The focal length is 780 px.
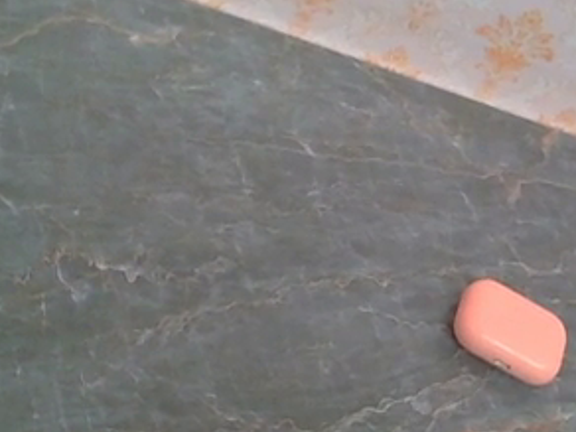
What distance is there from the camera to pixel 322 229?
0.410 metres

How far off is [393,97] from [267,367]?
23.0 centimetres

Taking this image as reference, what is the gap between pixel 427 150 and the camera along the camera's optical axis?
48.2 centimetres

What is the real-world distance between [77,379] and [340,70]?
27.5cm

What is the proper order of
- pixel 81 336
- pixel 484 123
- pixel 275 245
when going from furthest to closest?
pixel 484 123 > pixel 275 245 > pixel 81 336

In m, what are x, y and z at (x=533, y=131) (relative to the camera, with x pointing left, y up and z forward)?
(-0.174, 0.060, 0.535)

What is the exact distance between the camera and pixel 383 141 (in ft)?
1.555

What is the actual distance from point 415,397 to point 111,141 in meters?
0.197

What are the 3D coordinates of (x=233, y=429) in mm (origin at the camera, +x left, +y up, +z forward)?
(22, -88, 321)

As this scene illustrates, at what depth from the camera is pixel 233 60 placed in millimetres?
478

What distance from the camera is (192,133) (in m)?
0.427

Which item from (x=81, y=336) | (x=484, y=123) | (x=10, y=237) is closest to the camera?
(x=81, y=336)

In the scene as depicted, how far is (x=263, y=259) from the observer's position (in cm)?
38.5

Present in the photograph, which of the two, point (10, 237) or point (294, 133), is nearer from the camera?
point (10, 237)

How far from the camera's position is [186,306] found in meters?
0.353

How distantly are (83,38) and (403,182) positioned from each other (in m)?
0.196

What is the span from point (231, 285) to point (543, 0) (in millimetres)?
299

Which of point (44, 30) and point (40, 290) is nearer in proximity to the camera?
point (40, 290)

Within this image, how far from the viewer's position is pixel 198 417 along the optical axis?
1.050ft

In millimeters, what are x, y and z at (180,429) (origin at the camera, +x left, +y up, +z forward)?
(42, -85, 315)

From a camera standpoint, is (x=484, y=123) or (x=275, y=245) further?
(x=484, y=123)

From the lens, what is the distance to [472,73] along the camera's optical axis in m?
0.552

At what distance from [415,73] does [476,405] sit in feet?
0.895
